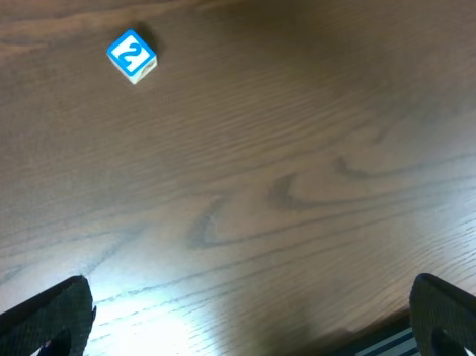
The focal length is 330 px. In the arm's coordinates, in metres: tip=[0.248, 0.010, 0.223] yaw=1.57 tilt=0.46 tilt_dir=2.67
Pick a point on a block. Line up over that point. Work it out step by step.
Block: at (131, 54)
Going straight down, the gripper lands at: (194, 210)
Gap right in the picture ≈ -0.055 m
Gap up in the picture ≈ 0.136 m
Picture right, in the arm's axes = (cos(yaw), sin(yaw)) = (cos(1.57), sin(1.57)) = (0.001, 1.000)
Picture up, in the arm's axes = (-sin(yaw), cos(yaw)) = (-1.000, 0.001)
Move = gap right × picture right + gap up × picture up = -0.055 × (0.001, 1.000) + 0.136 × (-1.000, 0.001) = (-0.136, -0.055) m
Goal = tip + move = (0.248, 0.010) + (-0.136, -0.055) = (0.112, -0.045) m
Length of the move = √((-0.136)² + (-0.055)²) = 0.147 m
Lined up to begin with (within 0.02 m)? 0.147 ≥ 0.02, so no
